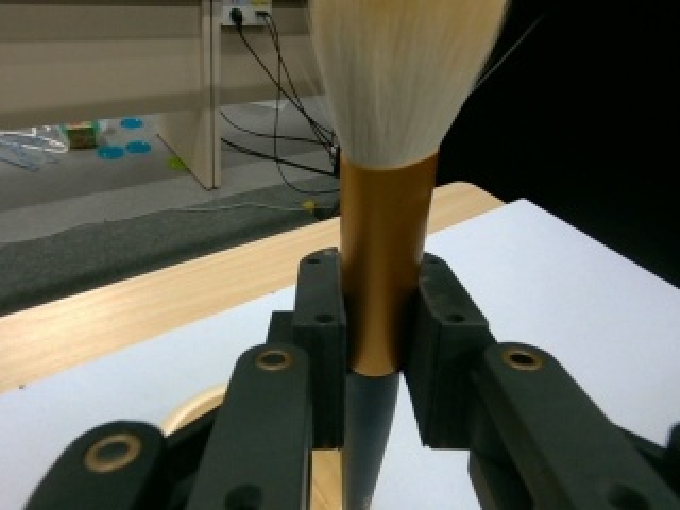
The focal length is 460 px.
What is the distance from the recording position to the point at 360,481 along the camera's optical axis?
0.421ft

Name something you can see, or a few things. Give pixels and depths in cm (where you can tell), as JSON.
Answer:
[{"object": "gold ferrule", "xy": [381, 287], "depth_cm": 8.7}, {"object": "pale bristles", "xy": [406, 73]}]

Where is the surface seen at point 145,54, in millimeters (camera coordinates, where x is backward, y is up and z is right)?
(-1402, 619, -599)

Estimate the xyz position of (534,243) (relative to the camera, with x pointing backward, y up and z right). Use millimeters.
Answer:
(-549, 14, 230)

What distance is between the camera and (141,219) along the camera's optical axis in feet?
5.333

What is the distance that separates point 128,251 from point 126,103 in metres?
0.478

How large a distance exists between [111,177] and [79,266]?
0.552 meters

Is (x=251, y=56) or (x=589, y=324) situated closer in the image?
(x=589, y=324)

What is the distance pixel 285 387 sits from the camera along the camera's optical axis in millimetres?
64

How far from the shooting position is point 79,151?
192.9cm

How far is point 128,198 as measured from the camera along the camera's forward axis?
171.6 centimetres

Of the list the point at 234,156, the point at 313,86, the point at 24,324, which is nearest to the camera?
the point at 24,324

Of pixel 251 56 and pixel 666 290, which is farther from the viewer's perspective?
pixel 251 56

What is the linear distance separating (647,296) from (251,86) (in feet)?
4.934

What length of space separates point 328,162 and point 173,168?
69.3cm

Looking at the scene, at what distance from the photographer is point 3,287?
1.278m

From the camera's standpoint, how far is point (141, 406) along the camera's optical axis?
0.309 metres

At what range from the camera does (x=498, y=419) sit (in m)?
0.065
